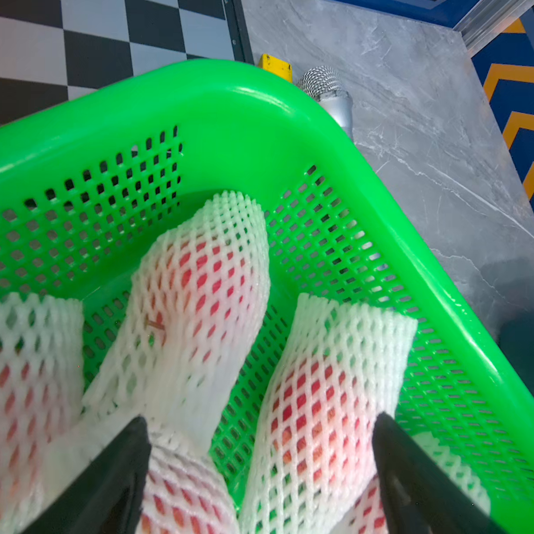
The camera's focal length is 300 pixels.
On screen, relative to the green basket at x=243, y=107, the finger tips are lower.
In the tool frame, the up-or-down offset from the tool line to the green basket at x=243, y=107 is 8.5 centimeters up.
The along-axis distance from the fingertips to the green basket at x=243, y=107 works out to 9.5 centimeters.
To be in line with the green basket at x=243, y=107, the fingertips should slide 1.0 centimeters left.
